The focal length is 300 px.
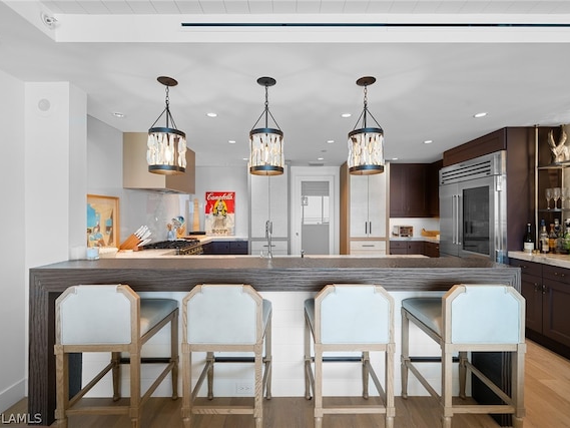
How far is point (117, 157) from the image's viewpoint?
3.60 meters

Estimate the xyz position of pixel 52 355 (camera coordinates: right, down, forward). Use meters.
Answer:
(-1.52, 0.93, 2.01)

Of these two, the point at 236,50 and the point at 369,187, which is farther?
the point at 369,187

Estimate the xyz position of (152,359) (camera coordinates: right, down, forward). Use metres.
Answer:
(-0.97, 1.07, 2.25)

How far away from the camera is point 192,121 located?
3.25m

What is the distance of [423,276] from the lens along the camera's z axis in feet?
6.23

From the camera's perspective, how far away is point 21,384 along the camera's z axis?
226 centimetres

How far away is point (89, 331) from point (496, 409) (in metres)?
2.23

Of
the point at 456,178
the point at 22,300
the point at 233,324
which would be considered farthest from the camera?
the point at 456,178

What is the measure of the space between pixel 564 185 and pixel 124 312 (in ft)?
14.4

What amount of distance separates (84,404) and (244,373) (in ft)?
3.82

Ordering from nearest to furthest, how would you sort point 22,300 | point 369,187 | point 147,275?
point 147,275, point 22,300, point 369,187

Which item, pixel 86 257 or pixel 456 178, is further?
pixel 456 178

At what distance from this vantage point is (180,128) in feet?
11.5

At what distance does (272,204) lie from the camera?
5710mm

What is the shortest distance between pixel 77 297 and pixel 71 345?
0.88 feet

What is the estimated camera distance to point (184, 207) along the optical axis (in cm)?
602

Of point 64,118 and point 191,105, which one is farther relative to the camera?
point 191,105

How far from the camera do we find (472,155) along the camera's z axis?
12.9 feet

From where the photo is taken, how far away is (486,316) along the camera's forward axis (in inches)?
63.1

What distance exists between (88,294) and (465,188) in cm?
431

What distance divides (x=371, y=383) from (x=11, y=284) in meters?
2.70

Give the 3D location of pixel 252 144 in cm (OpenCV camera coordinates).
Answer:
(-21, -47, 204)
